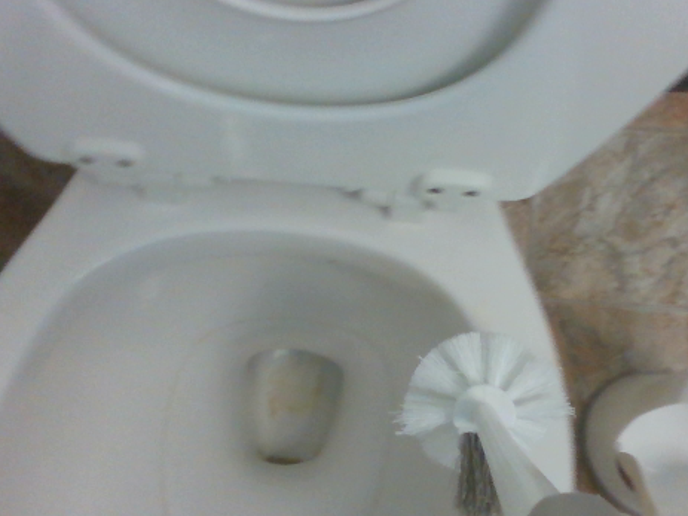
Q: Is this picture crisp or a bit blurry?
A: A bit blurry
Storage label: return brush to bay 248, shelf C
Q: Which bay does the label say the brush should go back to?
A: Bay 248
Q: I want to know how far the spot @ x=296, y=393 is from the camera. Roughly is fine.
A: 31 in.
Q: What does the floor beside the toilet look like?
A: Brownish, mottled stone-look tiles
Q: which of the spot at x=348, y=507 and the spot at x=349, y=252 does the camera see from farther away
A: The spot at x=348, y=507.
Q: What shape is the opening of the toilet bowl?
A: Rounded oval
